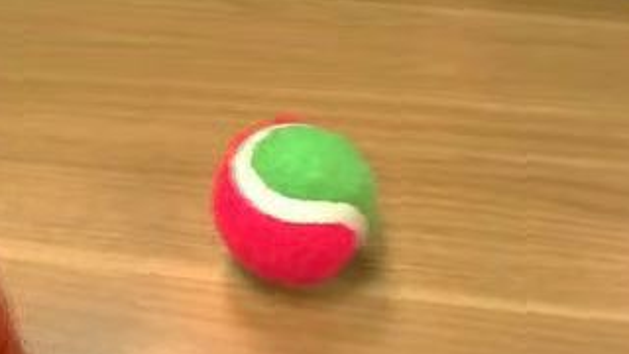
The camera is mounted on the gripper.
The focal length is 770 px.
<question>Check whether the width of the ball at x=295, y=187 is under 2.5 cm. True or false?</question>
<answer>False</answer>
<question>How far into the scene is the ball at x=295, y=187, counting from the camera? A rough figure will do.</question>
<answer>I'd estimate 0.28 m.</answer>
